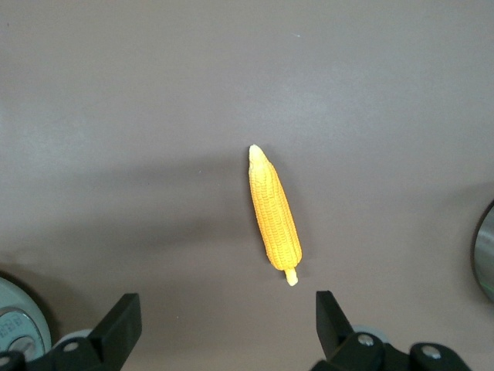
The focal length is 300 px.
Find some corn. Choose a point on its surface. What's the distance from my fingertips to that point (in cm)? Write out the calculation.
Where the fingertips would meet: pixel (229, 295), depth ≈ 16.4 cm
Corn: pixel (275, 220), depth ≈ 41.2 cm
Ahead = object depth - fingertip depth = 41.2 - 16.4 = 24.8 cm
Right of the fingertips ≈ 4.7 cm
Down from the fingertips ≈ -1.3 cm
Straight-line distance = √(ahead² + right² + down²) = √(24.8² + 4.7² + (-1.3)²) = 25.3 cm
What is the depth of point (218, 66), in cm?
41.5
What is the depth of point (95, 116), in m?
0.432
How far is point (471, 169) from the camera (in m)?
0.427
